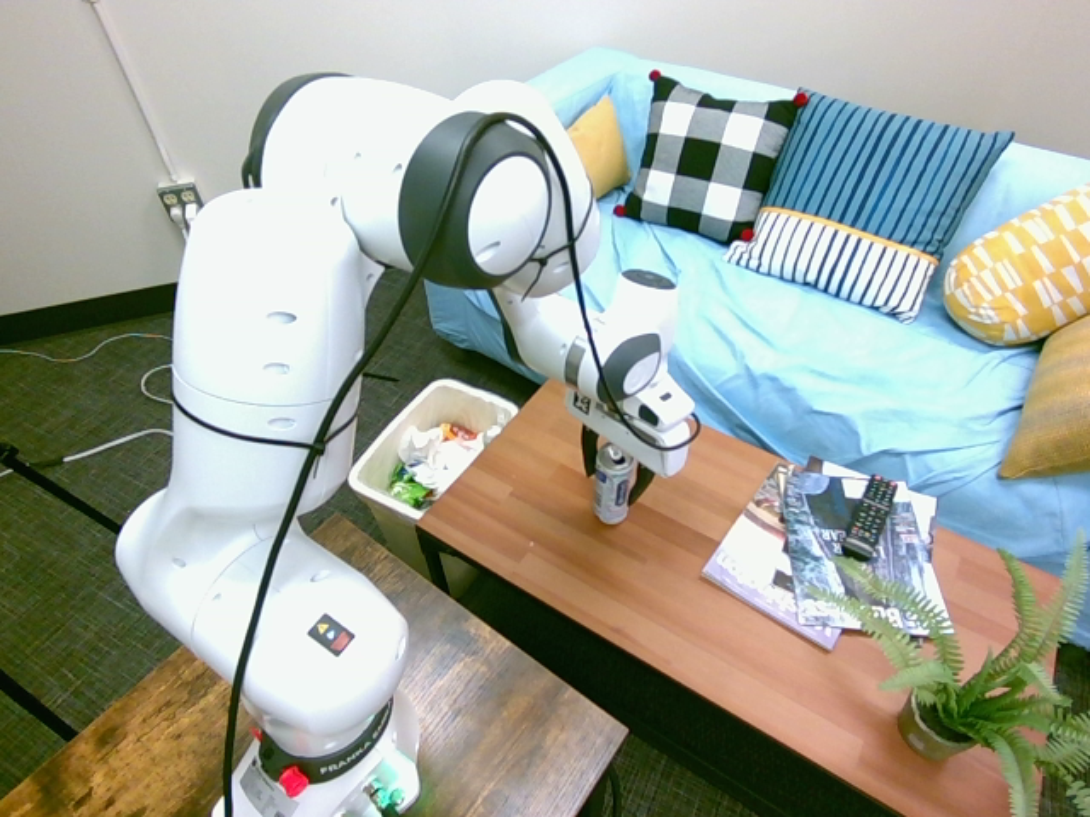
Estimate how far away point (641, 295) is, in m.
0.781
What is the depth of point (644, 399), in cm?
85.5
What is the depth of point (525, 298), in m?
0.748
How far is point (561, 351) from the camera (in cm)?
77.3
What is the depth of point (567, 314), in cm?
78.5
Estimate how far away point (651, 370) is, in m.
0.793
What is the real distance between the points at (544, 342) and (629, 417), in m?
0.190
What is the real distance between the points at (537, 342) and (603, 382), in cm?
9.5
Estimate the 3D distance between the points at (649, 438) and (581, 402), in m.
0.125
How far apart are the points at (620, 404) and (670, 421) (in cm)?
6.8
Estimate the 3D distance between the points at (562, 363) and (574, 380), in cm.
2.4
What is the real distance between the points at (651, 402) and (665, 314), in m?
0.117
